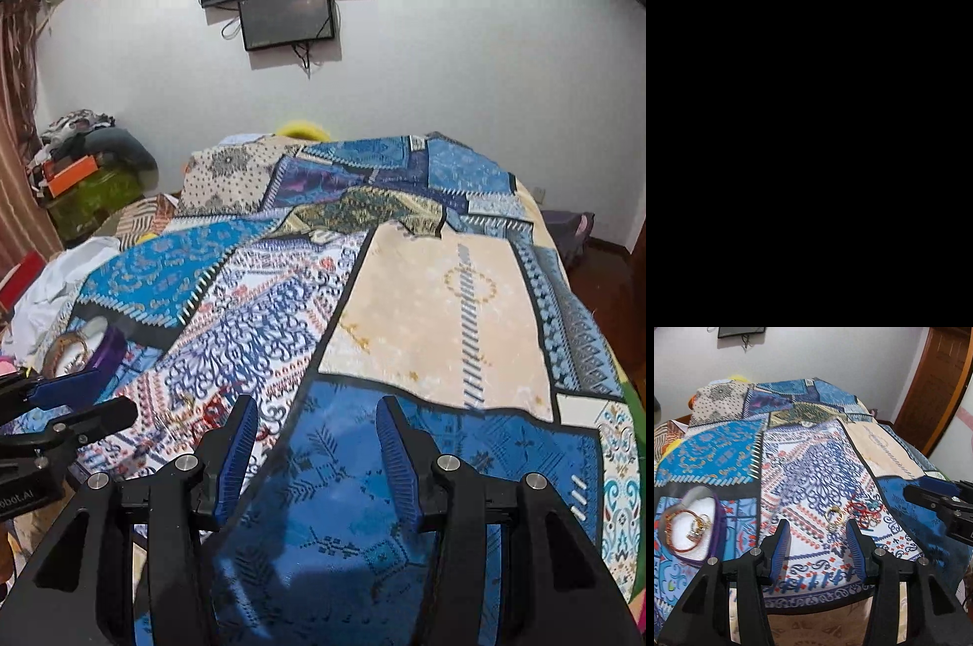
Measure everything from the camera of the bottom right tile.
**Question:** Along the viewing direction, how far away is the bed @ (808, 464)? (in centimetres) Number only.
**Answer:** 20.5

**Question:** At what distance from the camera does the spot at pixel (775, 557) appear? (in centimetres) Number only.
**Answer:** 7.8

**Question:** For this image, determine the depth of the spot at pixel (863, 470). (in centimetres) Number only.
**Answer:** 20.8

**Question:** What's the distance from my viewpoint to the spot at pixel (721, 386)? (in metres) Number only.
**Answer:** 0.410

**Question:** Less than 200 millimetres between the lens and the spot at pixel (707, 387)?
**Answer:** no

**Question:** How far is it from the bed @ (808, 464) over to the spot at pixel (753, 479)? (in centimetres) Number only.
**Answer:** 8.8

